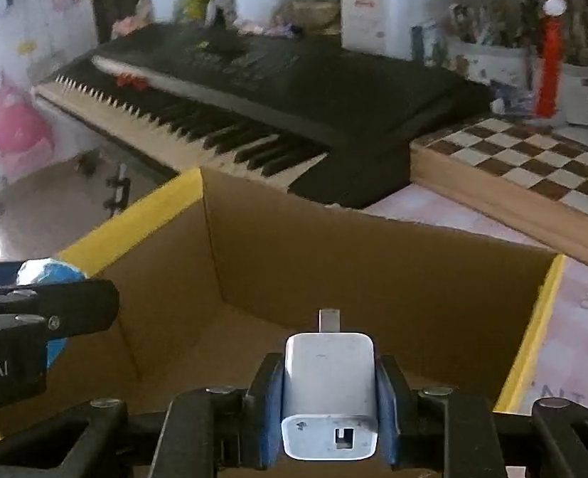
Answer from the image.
(1) Quick one: depth of the point at (465, 461)?
Solution: Depth: 2.7in.
(2) Give a pixel on a white charger plug, and its distance along the optical axis in inches.
Solution: (330, 395), 4.9in
(3) Which is the more faraway one, the chessboard at (552, 174) or the point at (582, 79)?
Solution: Probably the point at (582, 79).
